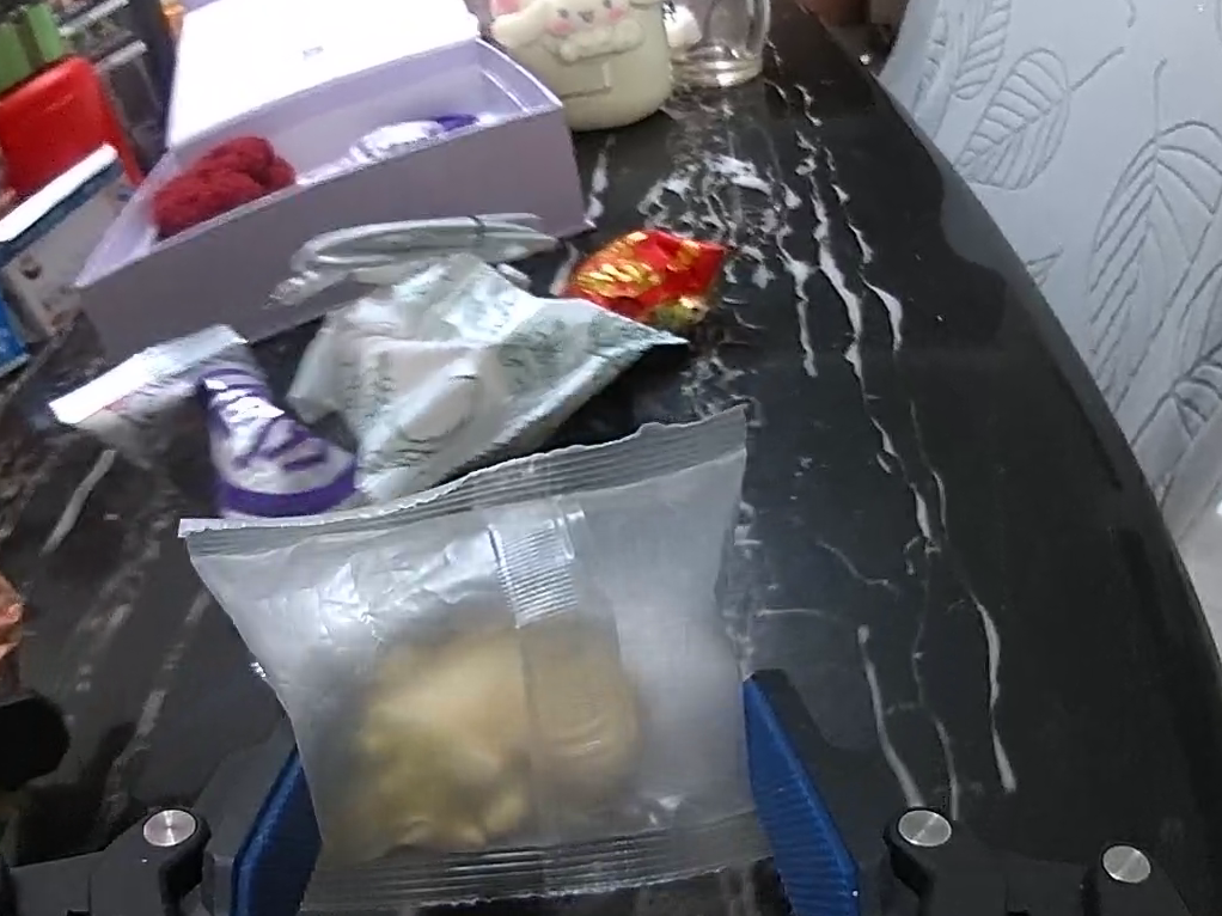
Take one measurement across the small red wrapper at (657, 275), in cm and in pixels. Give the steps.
Actual size ≈ 4.0 cm
Opposite edges: (591, 255), (711, 292)
Size in pixels = √((711 − 591)² + (292 − 255)²) = 126 px
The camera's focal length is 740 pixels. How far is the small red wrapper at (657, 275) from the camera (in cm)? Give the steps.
Depth = focal length × actual size / size in pixels = 740 × 4.0 / 126 = 23.5 cm
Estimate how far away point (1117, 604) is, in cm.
13.7
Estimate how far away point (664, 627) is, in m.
0.102
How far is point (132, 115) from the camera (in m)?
0.490
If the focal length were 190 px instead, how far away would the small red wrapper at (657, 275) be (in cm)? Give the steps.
Depth = focal length × actual size / size in pixels = 190 × 4.0 / 126 = 6.0 cm
